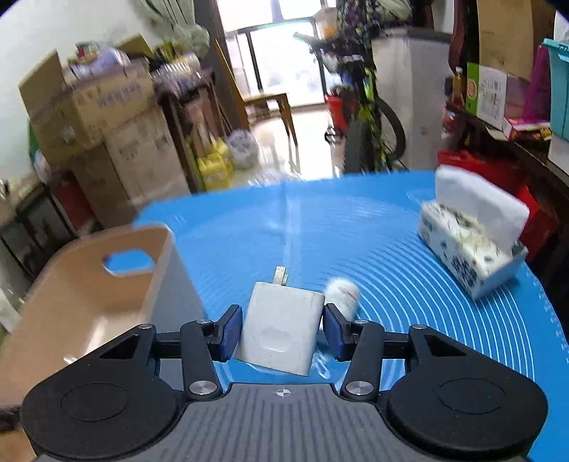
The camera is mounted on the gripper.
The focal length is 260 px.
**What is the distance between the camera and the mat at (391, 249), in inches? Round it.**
The depth is 13 in.

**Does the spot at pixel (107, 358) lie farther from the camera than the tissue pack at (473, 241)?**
No.

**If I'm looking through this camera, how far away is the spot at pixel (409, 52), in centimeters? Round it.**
Approximately 90 cm.

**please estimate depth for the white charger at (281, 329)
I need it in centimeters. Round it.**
The camera is 12 cm from the white charger at (281, 329).

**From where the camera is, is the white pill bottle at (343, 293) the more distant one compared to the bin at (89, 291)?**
No.

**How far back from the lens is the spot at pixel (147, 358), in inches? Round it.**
3 in from the camera.

